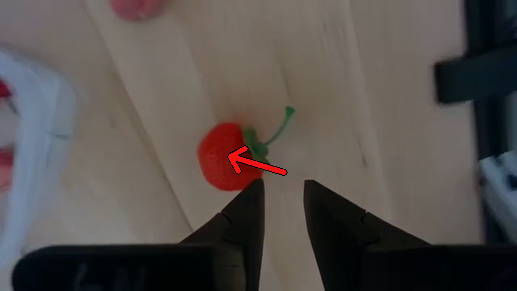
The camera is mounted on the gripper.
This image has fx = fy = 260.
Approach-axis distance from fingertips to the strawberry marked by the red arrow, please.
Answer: approximately 4.1 cm
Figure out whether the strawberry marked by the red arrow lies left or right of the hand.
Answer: left
